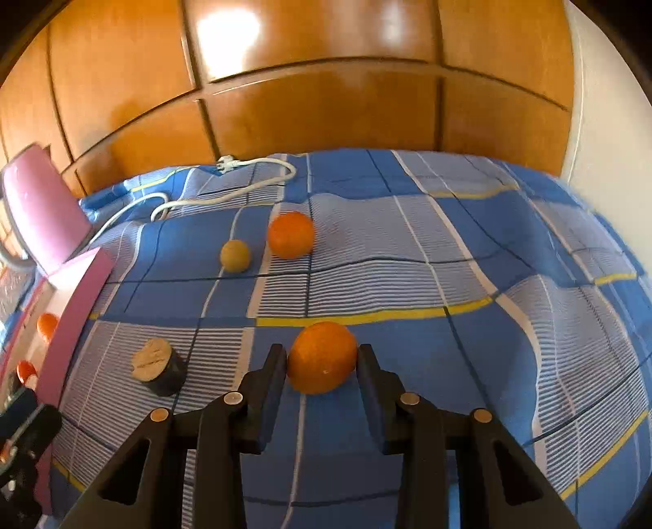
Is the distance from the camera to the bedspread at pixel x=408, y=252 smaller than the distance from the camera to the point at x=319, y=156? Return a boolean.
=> true
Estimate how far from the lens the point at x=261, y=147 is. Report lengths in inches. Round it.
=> I'd say 15 inches.
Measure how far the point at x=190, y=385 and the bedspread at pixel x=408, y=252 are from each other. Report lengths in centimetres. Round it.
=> About 19 centimetres, straight-line.
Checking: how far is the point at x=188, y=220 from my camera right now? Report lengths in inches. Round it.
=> 10 inches from the camera.
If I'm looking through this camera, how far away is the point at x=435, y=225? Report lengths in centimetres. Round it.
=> Maybe 22 centimetres.
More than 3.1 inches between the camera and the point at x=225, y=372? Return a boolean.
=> true
